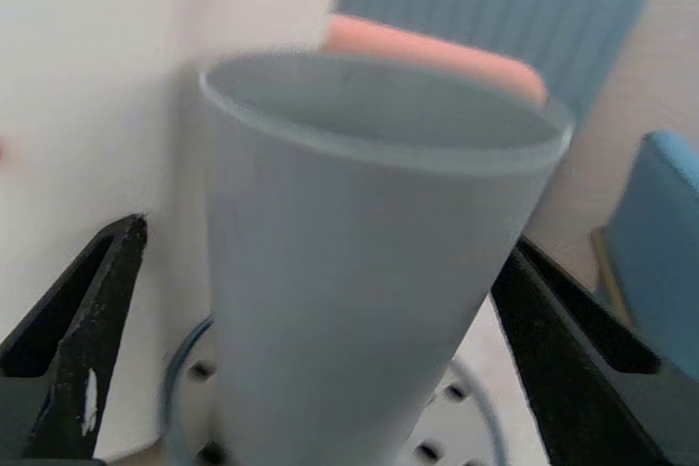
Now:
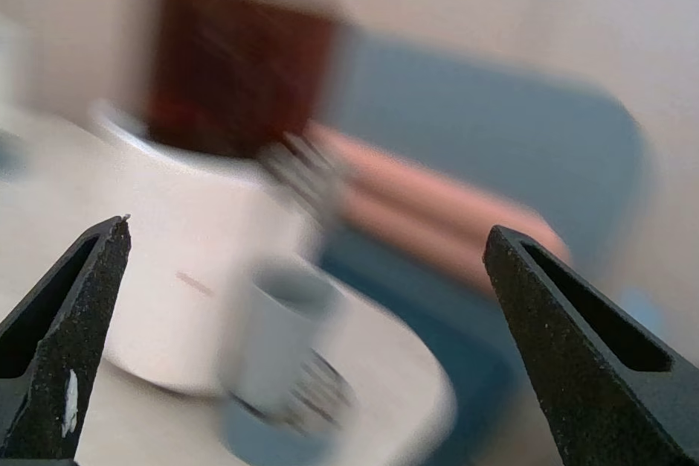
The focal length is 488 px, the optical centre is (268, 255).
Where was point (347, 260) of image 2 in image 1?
hidden
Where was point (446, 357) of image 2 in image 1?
hidden
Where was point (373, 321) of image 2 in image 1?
hidden
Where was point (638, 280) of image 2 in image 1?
[635, 136]
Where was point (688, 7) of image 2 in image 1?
out of view
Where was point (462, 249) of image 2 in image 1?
hidden
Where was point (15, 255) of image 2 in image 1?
out of view
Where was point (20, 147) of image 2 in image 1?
out of view
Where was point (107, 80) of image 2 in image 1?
out of view
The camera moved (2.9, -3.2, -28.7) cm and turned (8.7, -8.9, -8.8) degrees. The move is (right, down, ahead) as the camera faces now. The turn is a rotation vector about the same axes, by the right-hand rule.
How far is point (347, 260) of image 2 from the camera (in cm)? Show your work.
Match in image 1: hidden, so can't triangulate
Estimated depth: about 149.5 cm
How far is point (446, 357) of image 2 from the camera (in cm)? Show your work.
Match in image 1: hidden, so can't triangulate
Estimated depth: about 120.4 cm
